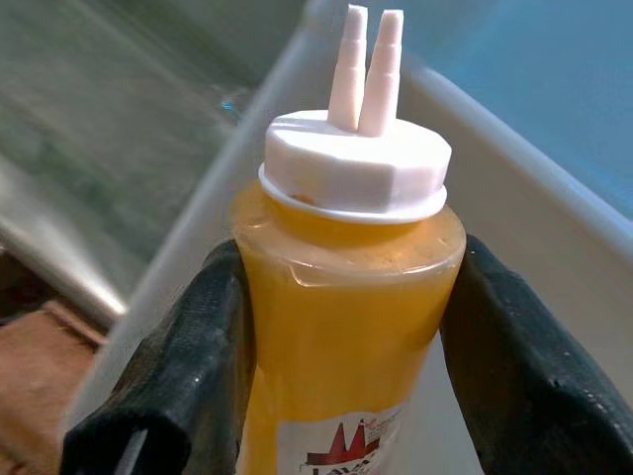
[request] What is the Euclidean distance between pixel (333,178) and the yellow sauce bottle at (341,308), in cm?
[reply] Somewhere around 2.2 centimetres.
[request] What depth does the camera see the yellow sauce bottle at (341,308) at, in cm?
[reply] Close to 6.8 centimetres.
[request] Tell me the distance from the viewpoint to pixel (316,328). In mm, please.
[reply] Maybe 71 millimetres.
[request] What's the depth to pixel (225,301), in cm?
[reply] The camera is 6.6 centimetres from pixel (225,301).
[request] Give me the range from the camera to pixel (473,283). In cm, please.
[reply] Approximately 7.3 centimetres.
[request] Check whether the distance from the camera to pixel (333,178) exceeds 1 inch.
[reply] yes
